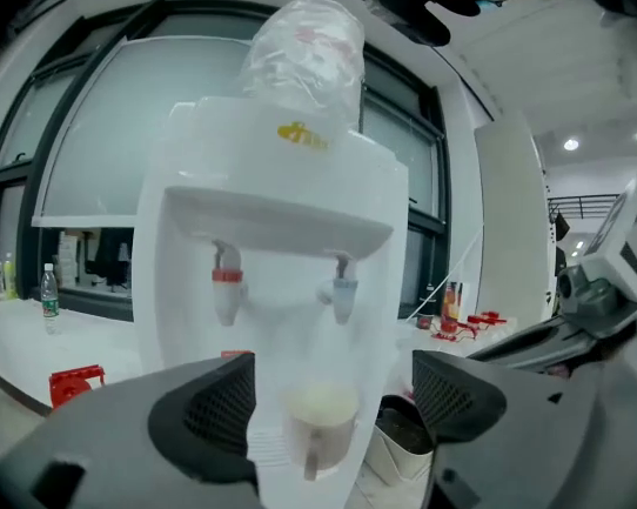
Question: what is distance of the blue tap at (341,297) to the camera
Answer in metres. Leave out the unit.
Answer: 0.159

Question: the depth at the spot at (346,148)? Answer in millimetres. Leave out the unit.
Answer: 178

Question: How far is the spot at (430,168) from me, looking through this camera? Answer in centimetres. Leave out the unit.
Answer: 118.4

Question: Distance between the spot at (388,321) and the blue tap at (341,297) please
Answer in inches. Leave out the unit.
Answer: 3.5

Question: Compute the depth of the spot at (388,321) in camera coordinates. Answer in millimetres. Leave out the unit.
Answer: 200

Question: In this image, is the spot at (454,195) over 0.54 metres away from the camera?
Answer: yep

